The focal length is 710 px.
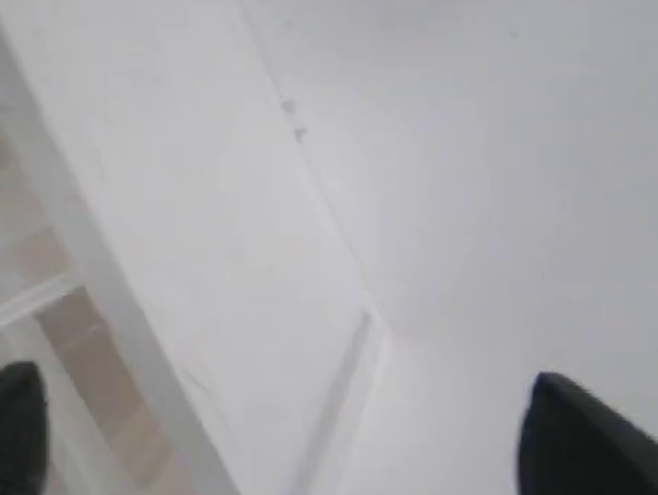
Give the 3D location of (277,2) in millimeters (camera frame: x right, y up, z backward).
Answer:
(-33, 160, -459)

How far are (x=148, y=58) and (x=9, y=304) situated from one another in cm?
13.0

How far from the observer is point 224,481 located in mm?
265

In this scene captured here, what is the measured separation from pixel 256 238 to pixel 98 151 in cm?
11.8

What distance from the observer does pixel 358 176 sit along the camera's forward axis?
47.6 centimetres

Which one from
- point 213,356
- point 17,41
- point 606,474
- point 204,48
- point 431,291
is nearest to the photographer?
point 606,474

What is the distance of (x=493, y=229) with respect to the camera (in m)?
0.465

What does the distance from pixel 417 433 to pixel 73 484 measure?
27.8 centimetres

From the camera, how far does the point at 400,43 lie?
0.449 metres

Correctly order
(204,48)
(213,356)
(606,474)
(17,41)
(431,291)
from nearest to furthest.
(606,474)
(17,41)
(213,356)
(204,48)
(431,291)

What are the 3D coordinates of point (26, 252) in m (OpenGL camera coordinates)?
(-0.113, -0.002, -0.262)

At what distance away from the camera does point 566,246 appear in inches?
17.98

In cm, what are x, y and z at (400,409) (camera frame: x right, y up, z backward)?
(5.1, -11.6, -51.3)

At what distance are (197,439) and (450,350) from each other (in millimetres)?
265

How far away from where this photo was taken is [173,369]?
0.258 metres

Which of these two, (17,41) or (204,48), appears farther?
(204,48)

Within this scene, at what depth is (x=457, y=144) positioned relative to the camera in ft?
1.500

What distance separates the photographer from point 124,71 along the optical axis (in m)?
0.304

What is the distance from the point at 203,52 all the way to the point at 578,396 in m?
0.328

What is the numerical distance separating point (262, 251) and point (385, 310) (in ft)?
0.509

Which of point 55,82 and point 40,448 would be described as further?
point 55,82

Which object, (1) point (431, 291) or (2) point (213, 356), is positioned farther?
(1) point (431, 291)

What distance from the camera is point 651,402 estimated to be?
1.536ft
